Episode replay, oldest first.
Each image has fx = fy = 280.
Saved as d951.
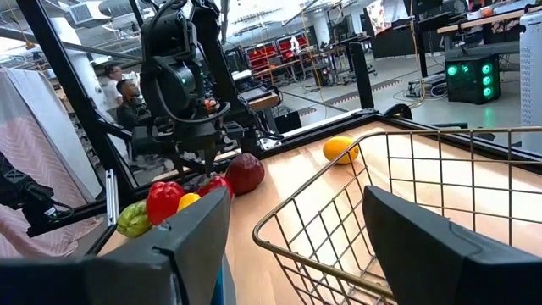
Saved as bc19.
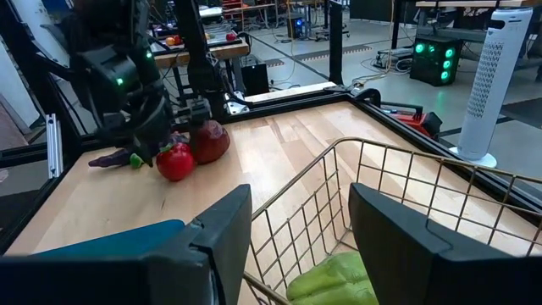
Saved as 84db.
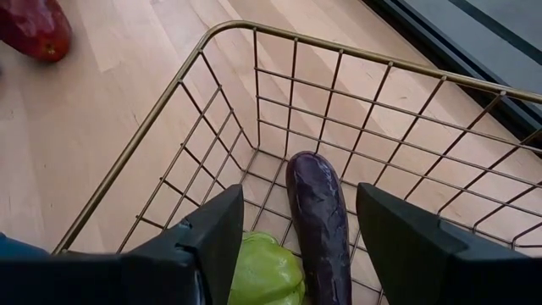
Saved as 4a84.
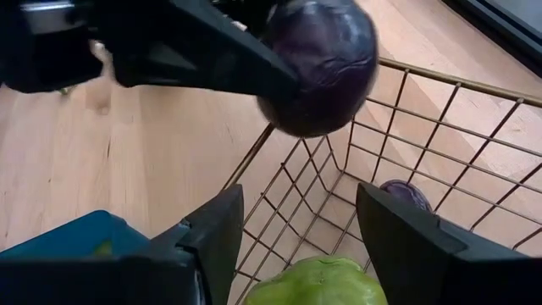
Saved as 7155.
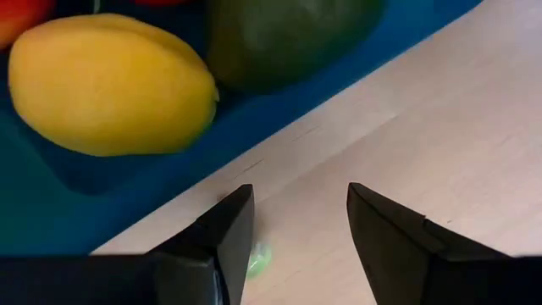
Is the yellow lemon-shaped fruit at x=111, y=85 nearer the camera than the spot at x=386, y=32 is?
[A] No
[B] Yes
B

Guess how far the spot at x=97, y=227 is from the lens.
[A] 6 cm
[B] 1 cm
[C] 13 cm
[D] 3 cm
C

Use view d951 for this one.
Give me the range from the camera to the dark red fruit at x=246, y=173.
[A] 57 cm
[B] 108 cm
A

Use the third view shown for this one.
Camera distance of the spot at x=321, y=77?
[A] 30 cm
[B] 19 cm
A

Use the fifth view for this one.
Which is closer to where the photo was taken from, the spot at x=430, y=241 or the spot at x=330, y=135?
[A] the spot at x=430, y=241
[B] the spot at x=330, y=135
A

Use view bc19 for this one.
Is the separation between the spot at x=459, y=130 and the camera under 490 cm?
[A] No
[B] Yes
B

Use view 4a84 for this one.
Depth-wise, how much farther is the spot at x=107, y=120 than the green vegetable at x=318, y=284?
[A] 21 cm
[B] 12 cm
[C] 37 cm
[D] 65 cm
A

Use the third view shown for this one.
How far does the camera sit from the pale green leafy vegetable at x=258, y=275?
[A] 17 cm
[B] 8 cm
A

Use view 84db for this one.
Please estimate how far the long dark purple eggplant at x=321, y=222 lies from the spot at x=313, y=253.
2 cm.

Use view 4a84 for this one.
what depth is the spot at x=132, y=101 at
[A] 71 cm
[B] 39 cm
B

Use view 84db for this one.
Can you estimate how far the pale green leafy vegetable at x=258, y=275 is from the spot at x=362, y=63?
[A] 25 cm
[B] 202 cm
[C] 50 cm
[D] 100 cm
A

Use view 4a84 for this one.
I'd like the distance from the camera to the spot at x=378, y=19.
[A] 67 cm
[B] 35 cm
B

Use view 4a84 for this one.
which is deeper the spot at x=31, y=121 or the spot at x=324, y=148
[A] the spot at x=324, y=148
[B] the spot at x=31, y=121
B

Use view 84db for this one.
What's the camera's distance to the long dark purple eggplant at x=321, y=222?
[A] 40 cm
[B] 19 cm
B

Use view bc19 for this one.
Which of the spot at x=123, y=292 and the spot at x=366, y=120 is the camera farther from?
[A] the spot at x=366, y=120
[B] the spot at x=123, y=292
A

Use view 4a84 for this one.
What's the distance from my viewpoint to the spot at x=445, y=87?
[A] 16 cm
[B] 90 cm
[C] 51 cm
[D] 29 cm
D

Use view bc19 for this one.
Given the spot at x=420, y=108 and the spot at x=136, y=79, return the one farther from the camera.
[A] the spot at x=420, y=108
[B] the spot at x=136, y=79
A

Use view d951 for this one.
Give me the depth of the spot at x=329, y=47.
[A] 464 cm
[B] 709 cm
A

